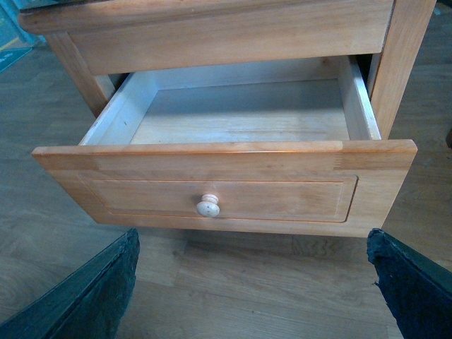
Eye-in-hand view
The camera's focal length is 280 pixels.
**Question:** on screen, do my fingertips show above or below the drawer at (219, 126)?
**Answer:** below

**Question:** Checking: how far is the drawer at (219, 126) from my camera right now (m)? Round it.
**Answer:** about 0.45m

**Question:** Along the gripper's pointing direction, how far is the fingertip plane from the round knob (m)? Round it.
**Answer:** about 0.16m

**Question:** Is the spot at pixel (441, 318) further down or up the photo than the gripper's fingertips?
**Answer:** down

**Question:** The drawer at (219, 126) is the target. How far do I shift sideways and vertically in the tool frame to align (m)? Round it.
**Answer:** left 0.02m, down 0.09m

